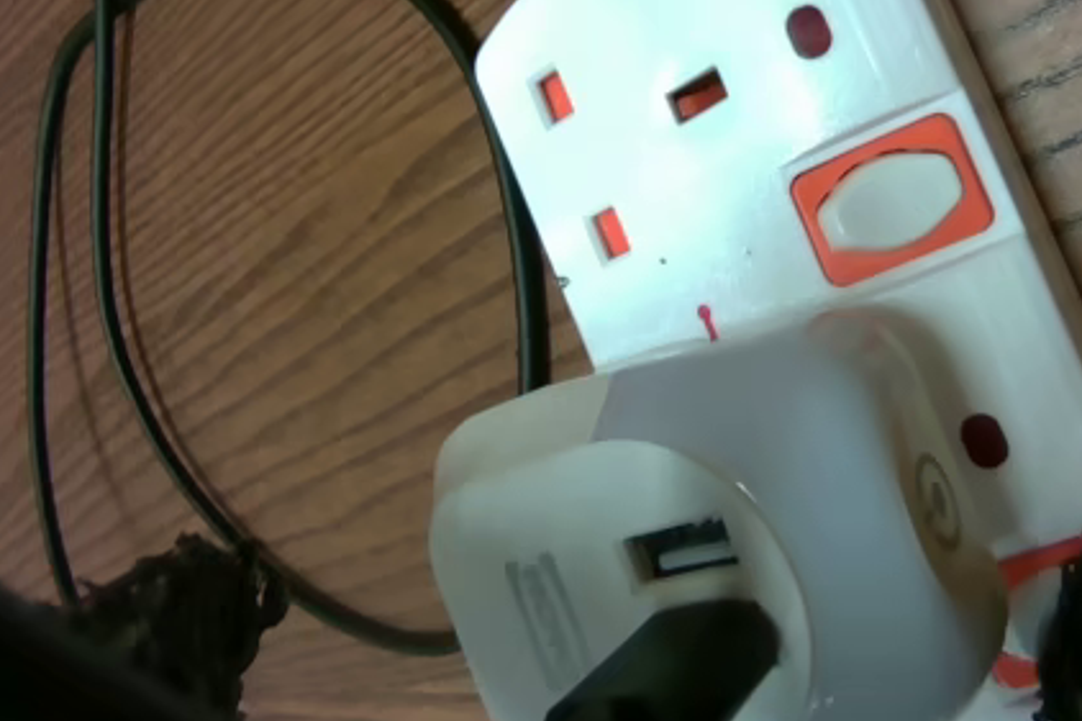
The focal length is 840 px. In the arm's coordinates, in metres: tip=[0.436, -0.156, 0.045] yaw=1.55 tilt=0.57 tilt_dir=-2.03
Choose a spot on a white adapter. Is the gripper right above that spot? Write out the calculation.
White adapter: pixel (721, 519)
Where the gripper would land: (660, 588)
Error right in the image ~ 0.010 m
Error up in the image ~ 0.014 m
Image right, in the arm's axes = (cos(yaw), sin(yaw)) = (cos(1.55), sin(1.55)) = (0.021, 1.000)
Image up, in the arm's axes = (-sin(yaw), cos(yaw)) = (-1.000, 0.021)
Move = error right * image right + error up * image up = 0.010 * (0.021, 1.000) + 0.014 * (-1.000, 0.021) = (-0.014, 0.010) m
Target = tip + move = (0.436, -0.156) + (-0.014, 0.010) = (0.422, -0.146) m
Length of the move = sqrt((-0.014)**2 + 0.010**2) = 0.017 m
Lined up (within 0.02 m)? 0.017 < 0.02, so yes
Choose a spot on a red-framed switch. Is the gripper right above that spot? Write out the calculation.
Red-framed switch: pixel (890, 211)
Where the gripper would land: (660, 588)
Error right in the image ~ 0.016 m
Error up in the image ~ 0.041 m
Image right, in the arm's axes = (cos(yaw), sin(yaw)) = (cos(1.55), sin(1.55)) = (0.021, 1.000)
Image up, in the arm's axes = (-sin(yaw), cos(yaw)) = (-1.000, 0.021)
Move = error right * image right + error up * image up = 0.016 * (0.021, 1.000) + 0.041 * (-1.000, 0.021) = (-0.041, 0.017) m
Target = tip + move = (0.436, -0.156) + (-0.041, 0.017) = (0.395, -0.139) m
Length of the move = sqrt((-0.041)**2 + 0.017**2) = 0.044 m
Lined up (within 0.02 m)? 0.044 >= 0.02, so no
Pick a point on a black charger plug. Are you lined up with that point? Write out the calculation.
Black charger plug: pixel (670, 673)
Where the gripper would land: (660, 588)
Error right in the image ~ 0.012 m
Error up in the image ~ 0.006 m, ignoring height (the point only appears below the landing spot because of the viewpoint)
Image right, in the arm's axes = (cos(yaw), sin(yaw)) = (cos(1.55), sin(1.55)) = (0.021, 1.000)
Image up, in the arm's axes = (-sin(yaw), cos(yaw)) = (-1.000, 0.021)
Move = error right * image right + error up * image up = 0.012 * (0.021, 1.000) + 0.006 * (-1.000, 0.021) = (-0.006, 0.012) m
Target = tip + move = (0.436, -0.156) + (-0.006, 0.012) = (0.430, -0.144) m
Length of the move = sqrt((-0.006)**2 + 0.012**2) = 0.013 m
Lined up (within 0.02 m)? 0.013 < 0.02, so yes
